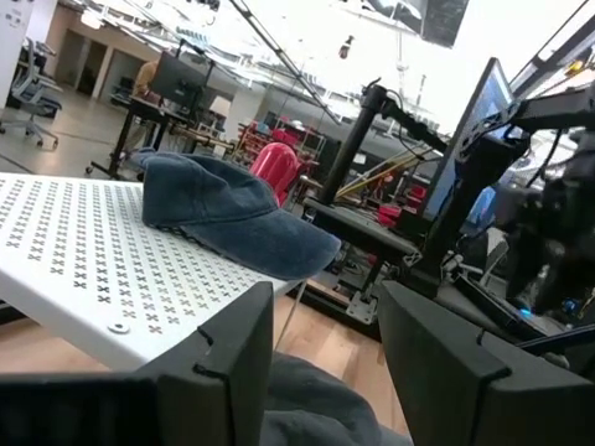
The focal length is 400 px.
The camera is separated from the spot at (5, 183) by 29.0 cm.
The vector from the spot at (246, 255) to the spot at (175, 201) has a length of 7.5 cm.
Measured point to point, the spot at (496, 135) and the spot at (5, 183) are 66.9 cm apart.
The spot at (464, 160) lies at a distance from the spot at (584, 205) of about 27.1 cm.
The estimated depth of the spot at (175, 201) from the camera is 33.8 cm.
